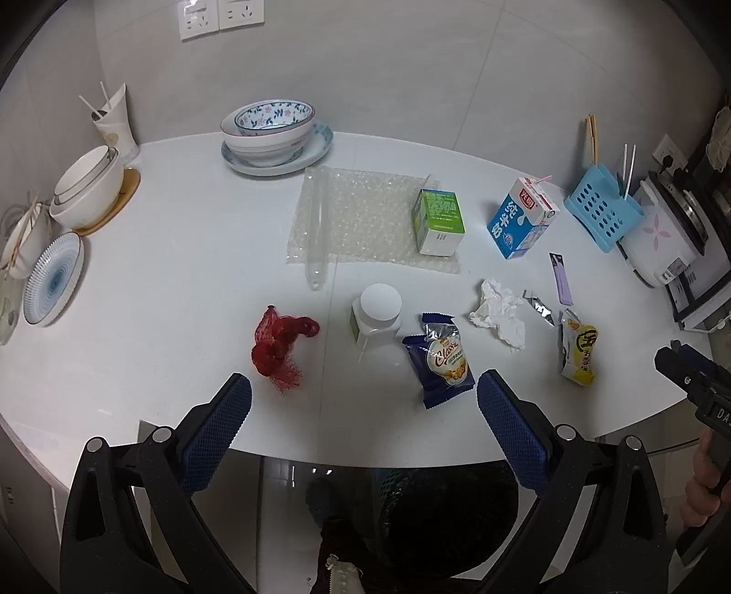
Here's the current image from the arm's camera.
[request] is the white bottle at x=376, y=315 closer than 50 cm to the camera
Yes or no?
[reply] Yes.
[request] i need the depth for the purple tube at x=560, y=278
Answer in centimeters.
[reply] ~37.2 cm.
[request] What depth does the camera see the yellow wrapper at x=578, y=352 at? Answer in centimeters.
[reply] ~30.9 cm.
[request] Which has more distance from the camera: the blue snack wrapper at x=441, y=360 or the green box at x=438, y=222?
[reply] The green box.
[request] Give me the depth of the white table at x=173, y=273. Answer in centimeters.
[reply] ~30.5 cm.
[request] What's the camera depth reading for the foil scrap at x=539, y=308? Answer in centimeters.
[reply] ~34.3 cm.
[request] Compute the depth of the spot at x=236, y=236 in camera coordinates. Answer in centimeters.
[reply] ~34.2 cm.
